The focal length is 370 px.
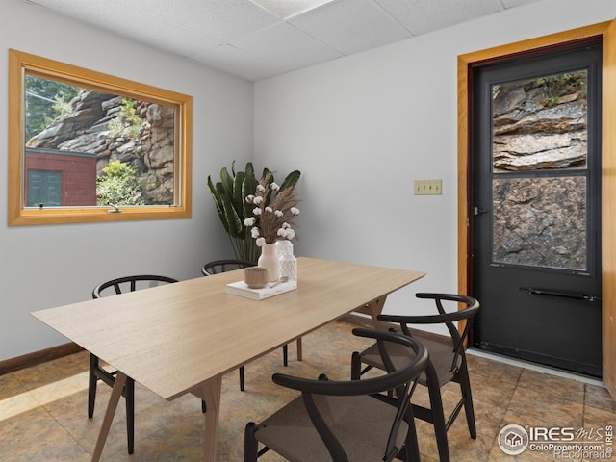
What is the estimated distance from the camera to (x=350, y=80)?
3547 mm

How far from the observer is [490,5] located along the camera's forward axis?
2.64 meters

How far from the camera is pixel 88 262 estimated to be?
9.87 feet

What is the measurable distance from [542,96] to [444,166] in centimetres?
81

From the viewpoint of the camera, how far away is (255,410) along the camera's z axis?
7.12ft

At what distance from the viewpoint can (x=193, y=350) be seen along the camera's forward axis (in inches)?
44.9

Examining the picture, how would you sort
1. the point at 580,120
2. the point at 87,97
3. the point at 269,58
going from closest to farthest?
the point at 580,120
the point at 87,97
the point at 269,58

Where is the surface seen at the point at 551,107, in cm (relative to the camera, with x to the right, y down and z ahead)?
(174, -88, 265)

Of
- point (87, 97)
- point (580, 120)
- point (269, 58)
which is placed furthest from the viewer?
point (269, 58)

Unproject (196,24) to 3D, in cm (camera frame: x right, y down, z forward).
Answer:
(-87, -162, 291)

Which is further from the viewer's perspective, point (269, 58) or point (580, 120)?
point (269, 58)

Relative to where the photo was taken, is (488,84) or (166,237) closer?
(488,84)

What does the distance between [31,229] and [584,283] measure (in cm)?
395

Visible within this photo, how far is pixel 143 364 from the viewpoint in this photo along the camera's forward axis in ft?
3.44

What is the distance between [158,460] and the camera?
176 centimetres

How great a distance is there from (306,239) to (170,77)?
2.06m

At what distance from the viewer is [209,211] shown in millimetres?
3943

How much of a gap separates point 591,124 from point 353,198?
73.8 inches

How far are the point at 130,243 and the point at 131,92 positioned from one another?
134 centimetres

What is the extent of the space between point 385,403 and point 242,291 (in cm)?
80

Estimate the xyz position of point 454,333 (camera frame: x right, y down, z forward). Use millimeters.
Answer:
(653, 456, 1647)

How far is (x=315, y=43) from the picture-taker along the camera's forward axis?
10.8 feet
